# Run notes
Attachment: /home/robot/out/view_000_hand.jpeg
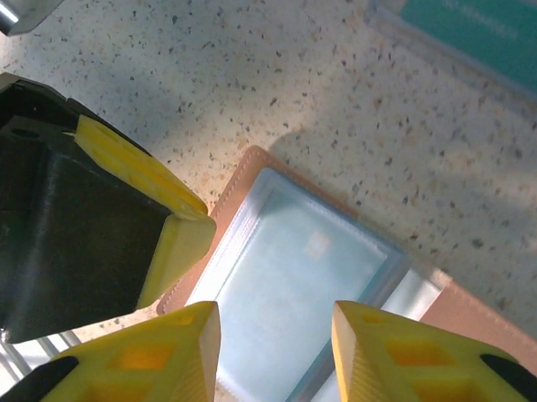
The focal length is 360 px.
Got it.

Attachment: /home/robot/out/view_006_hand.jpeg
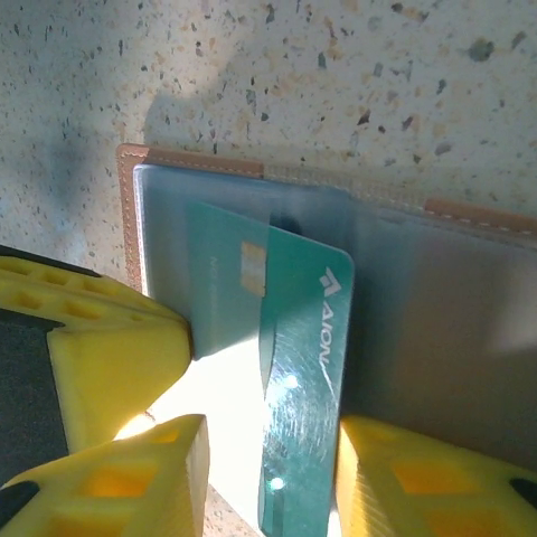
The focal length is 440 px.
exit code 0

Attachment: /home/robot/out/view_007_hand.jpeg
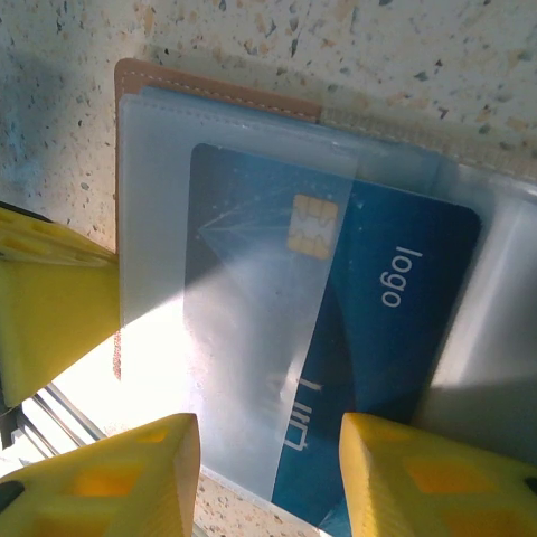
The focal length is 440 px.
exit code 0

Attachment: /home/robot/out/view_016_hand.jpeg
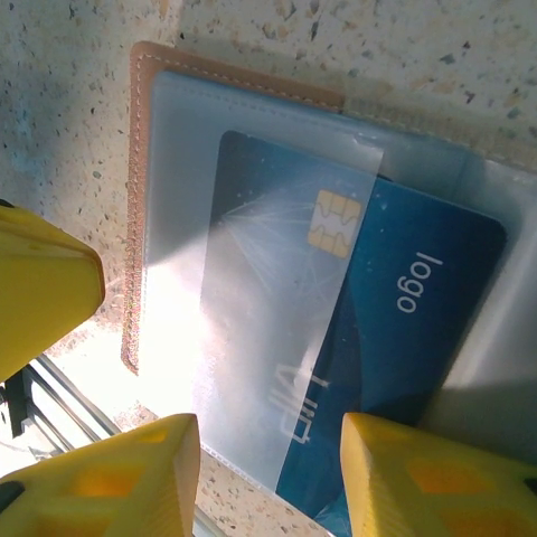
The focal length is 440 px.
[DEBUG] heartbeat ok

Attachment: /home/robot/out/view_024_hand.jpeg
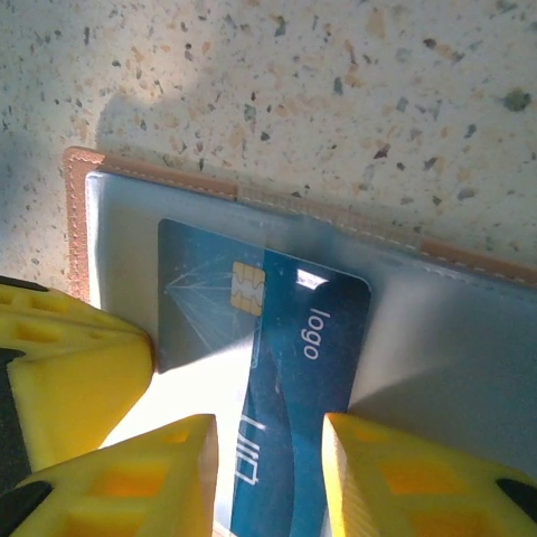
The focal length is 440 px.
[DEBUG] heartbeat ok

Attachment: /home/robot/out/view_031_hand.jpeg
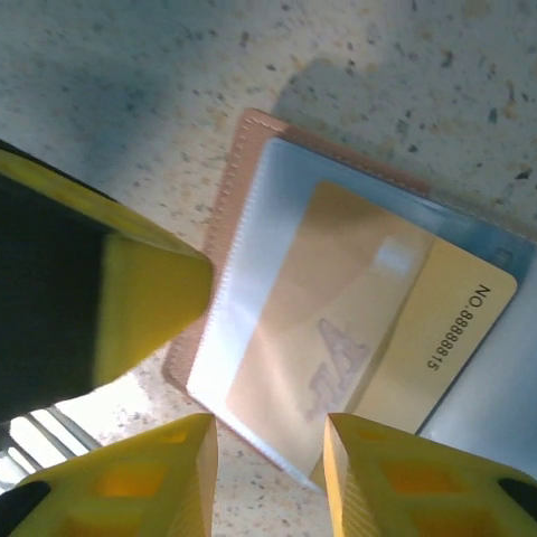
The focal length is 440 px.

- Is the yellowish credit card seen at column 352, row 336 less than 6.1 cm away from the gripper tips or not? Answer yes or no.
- yes
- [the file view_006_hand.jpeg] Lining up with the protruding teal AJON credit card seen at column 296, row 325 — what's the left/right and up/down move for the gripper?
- right by 0.6 cm, then up by 2.0 cm
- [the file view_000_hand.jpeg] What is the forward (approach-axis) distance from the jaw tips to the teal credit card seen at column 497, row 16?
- around 6.3 cm
